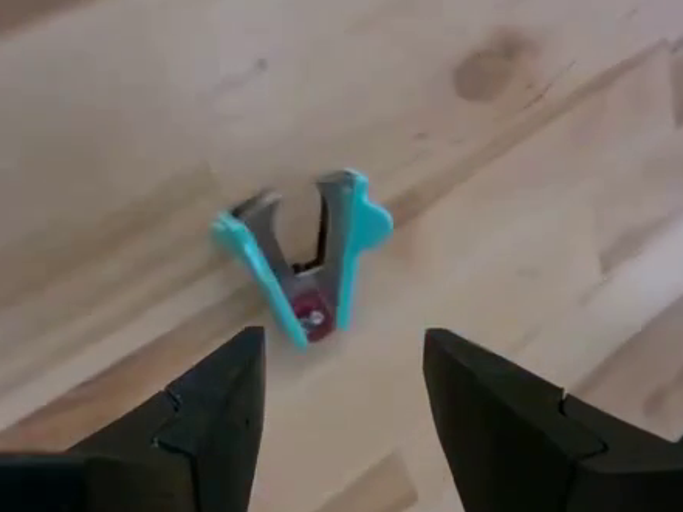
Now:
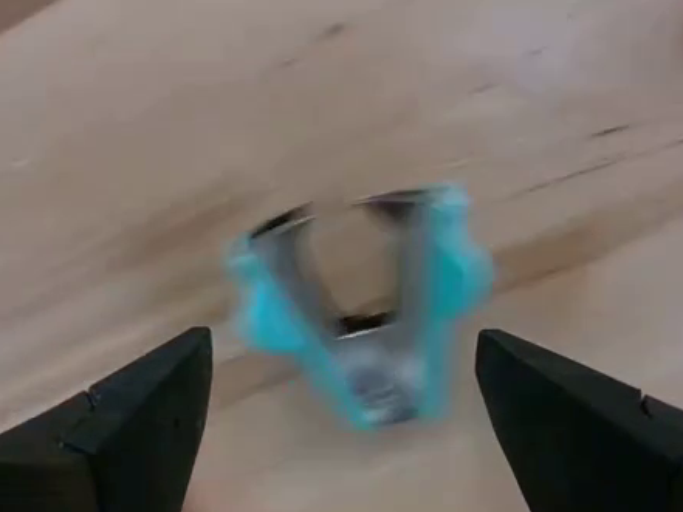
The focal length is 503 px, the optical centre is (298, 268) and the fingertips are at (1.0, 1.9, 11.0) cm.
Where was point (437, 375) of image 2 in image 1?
[350, 300]
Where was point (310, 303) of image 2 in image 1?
[274, 255]
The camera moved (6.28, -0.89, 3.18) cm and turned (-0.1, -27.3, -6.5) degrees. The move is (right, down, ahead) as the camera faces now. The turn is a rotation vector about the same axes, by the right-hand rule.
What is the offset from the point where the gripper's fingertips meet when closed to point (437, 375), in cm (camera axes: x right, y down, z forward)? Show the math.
In image 1: (350, 300)
Lens distortion: small
With the camera's turn undone = (350, 300) rotated by (0.1, 27.3, 6.5) degrees = (621, 327)
Disparity in x = 621 - 437 = 184 px
Pixels from centre = 621 - 298 = 323 px
Depth = (focal length · move right - pixels from centre · move ahead) / disparity = (503 · 6.28 - 323 · 3.18) / 184 = (3158.84 - 1027.14) / 184 = 2131.7 / 184 = 11.6 cm
Right of the camera = (x - centre x) · depth / focal length = (437 - 298) · 11.6 / 503 = 3.2 cm
Down from the camera = (y - centre y) · depth / focal length = (375 - 268) · 11.6 / 503 = 2.5 cm
Offset = (right, down, depth) - fingertips = (3.2, 2.5, 11.6) - (1.0, 1.9, 11.0) = (2.2, 0.6, 0.6) cm
If I closed now, would that point be between the fingertips? maybe
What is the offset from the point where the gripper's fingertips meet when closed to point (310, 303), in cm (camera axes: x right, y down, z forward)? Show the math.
In image 1: (274, 255)
Lens distortion: small
With the camera's turn undone = (274, 255) rotated by (0.1, 27.3, 6.5) degrees = (529, 265)
Disparity in x = 529 - 310 = 219 px
Pixels from centre = 529 - 298 = 231 px
Depth = (focal length · move right - pixels from centre · move ahead) / disparity = (503 · 6.28 - 231 · 3.18) / 219 = (3158.84 - 734.58) / 219 = 2424.26 / 219 = 11.1 cm
Right of the camera = (x - centre x) · depth / focal length = (310 - 298) · 11.1 / 503 = 0.3 cm
Down from the camera = (y - centre y) · depth / focal length = (303 - 268) · 11.1 / 503 = 0.8 cm
Offset = (right, down, depth) - fingertips = (0.3, 0.8, 11.1) - (1.0, 1.9, 11.0) = (-0.7, -1.1, 0.1) cm
If I closed now, would that point be between the fingertips? maybe
